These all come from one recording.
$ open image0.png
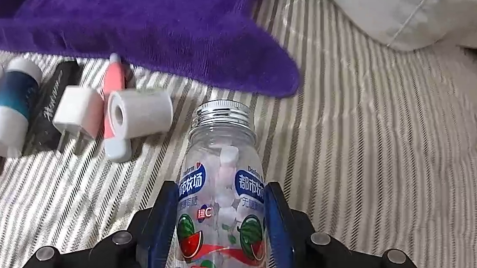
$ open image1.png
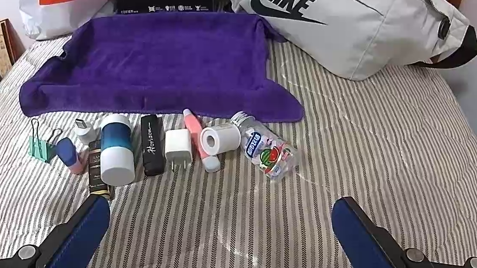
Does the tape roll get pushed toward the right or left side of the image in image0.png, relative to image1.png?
left

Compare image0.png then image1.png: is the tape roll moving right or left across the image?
right

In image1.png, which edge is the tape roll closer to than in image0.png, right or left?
right

